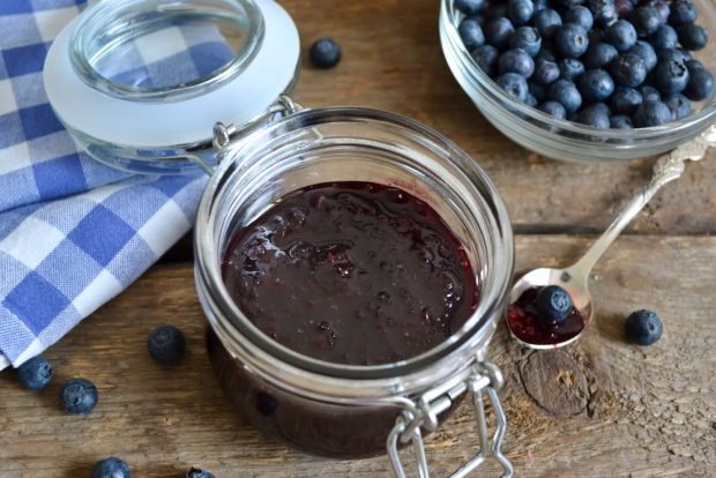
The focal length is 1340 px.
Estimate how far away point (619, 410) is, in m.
0.47
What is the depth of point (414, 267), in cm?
42.8
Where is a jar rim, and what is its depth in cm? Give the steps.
Pixel: (362, 373)
Endpoints: (195, 255), (507, 285)
Apparent size = √((507 − 195)² + (285 − 255)²) = 313 px
Real size ≈ 9.3 cm
Depth = focal length × real size / apparent size = 1340 × 9.3 / 313 = 39.8 cm
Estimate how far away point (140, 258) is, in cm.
48.7
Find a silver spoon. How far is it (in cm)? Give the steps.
Pixel: (595, 252)
Endpoints: (521, 342), (713, 125)
Apparent size = √((713 − 521)² + (342 − 125)²) = 290 px
Real size ≈ 10.8 cm
Depth = focal length × real size / apparent size = 1340 × 10.8 / 290 = 49.9 cm
